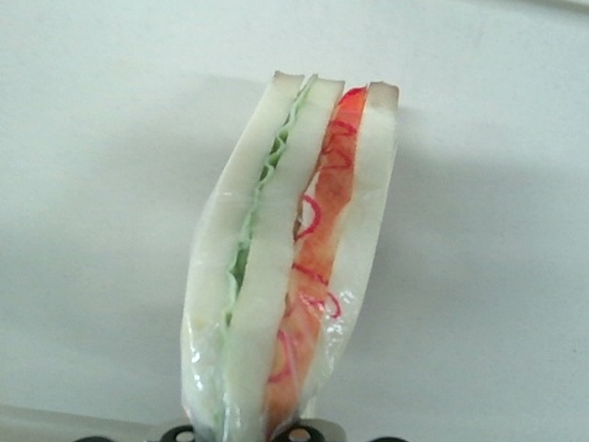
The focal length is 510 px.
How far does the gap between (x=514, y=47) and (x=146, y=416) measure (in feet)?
0.848

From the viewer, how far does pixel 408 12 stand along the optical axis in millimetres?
212

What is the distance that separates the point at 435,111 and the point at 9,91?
18.7 centimetres

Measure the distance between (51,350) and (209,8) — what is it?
186mm

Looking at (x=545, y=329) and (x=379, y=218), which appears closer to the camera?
(x=379, y=218)

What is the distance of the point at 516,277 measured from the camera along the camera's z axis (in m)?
0.249

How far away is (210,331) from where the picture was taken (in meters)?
0.125

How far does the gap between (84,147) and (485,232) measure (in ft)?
0.626

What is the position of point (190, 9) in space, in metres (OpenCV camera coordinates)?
(-0.043, -0.087, 0.211)

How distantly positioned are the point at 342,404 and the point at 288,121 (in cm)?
17.4

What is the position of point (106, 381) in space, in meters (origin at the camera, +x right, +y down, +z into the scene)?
(-0.100, 0.086, 0.267)

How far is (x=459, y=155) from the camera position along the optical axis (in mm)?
231

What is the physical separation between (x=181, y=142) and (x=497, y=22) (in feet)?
0.475

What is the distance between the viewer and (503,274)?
249 millimetres

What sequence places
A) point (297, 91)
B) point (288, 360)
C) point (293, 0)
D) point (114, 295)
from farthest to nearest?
point (114, 295), point (293, 0), point (297, 91), point (288, 360)

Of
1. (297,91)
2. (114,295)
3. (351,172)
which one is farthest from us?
(114,295)

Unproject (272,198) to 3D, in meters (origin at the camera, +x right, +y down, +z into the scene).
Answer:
(-0.006, -0.006, 0.143)

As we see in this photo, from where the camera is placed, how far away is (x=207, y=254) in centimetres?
13.4

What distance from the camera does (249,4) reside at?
0.211 m

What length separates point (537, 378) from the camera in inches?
10.55

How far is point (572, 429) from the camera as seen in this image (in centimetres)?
27.9

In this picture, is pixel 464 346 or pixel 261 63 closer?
pixel 261 63

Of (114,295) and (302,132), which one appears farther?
(114,295)
